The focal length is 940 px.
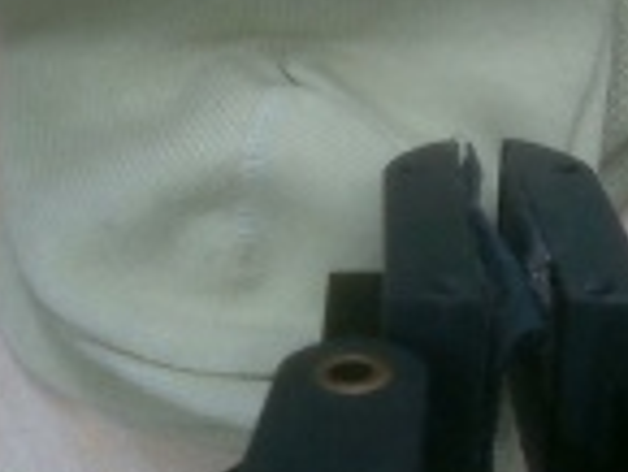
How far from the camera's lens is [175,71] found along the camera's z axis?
11.1 centimetres

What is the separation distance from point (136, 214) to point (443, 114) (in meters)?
0.04

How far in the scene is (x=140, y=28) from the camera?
0.351 feet

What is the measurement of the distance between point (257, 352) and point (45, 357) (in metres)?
0.04

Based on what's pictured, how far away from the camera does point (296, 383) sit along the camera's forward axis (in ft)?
0.22

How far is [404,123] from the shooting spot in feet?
0.37

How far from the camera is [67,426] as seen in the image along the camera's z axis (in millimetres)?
125

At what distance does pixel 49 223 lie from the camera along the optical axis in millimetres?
113

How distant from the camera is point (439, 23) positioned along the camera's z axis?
0.11 meters

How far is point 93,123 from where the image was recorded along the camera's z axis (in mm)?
112

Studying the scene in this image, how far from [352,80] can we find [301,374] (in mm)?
54

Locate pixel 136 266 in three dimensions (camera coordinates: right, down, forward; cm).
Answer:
(-2.0, 0.3, 11.1)

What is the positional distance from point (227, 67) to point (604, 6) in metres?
0.05

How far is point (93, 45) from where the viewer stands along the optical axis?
0.11 meters

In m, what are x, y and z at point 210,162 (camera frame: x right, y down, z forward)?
(-0.012, -0.009, 0.108)

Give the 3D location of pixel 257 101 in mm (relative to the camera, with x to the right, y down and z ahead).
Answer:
(-6, -16, 111)

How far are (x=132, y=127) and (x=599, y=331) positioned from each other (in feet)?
0.21

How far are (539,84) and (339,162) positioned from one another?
0.085 ft
